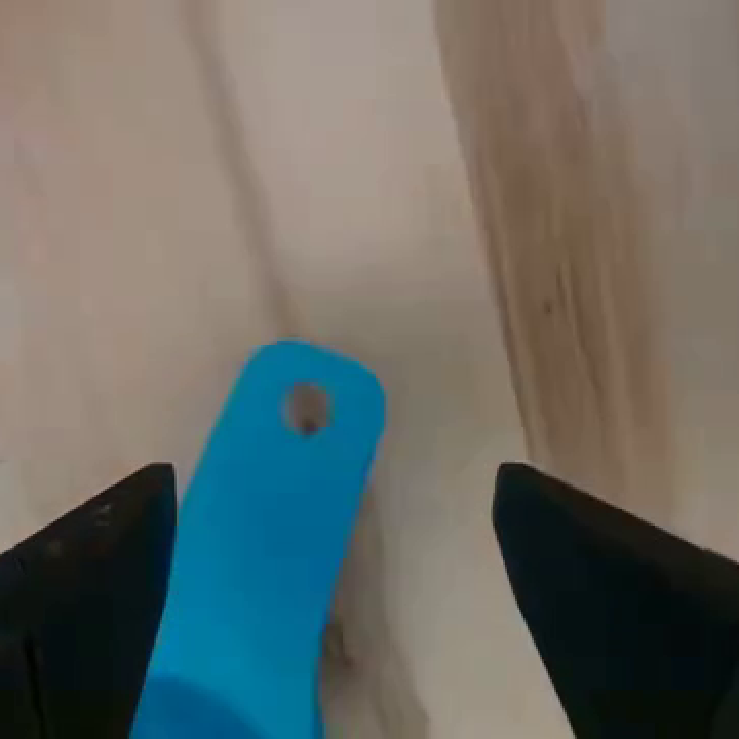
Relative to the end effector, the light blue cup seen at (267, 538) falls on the left.
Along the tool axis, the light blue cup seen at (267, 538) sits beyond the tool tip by 1 cm.
